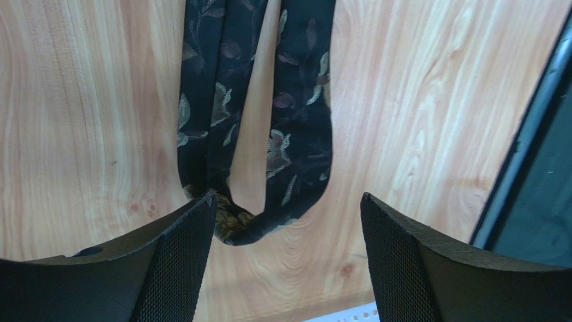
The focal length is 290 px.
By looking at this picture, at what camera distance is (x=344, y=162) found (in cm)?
20.8

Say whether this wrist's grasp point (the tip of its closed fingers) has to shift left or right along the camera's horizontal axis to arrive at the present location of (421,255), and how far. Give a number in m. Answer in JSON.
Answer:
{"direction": "right", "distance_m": 0.038}

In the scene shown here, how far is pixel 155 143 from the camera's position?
17.9cm

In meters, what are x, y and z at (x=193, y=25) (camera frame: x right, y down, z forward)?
(-0.050, -0.072, 0.150)

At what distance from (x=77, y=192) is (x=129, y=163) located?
0.129 feet

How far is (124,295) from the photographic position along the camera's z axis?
0.07 meters

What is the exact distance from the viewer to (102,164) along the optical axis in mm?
179

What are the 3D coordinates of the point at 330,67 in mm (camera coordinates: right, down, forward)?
(25, -59, 178)

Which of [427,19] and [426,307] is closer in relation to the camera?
[426,307]

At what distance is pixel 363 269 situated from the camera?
0.26 meters

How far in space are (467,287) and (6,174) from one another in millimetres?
235

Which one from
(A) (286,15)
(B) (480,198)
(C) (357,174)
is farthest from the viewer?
(B) (480,198)

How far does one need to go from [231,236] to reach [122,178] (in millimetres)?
81

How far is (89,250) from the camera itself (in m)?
0.08

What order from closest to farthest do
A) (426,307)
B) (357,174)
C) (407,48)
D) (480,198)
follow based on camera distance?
(426,307)
(407,48)
(357,174)
(480,198)

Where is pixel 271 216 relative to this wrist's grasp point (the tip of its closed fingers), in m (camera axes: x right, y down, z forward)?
(-0.010, 0.012, 0.020)

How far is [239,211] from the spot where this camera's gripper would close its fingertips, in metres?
0.05

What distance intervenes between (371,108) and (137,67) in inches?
5.67

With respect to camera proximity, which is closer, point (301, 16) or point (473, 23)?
point (301, 16)

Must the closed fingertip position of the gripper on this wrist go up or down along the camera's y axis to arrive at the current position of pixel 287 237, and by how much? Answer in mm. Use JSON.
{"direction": "down", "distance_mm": 39}

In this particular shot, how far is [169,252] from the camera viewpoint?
0.299 feet

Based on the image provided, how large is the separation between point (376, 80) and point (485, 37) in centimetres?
7.7

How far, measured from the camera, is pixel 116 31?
0.495 ft

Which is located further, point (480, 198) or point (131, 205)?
point (480, 198)

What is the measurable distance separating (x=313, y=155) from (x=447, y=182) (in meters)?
0.13

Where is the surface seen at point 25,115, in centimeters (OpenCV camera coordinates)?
(-14.7, -2.7, 16.0)

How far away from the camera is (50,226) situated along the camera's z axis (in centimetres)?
19.0
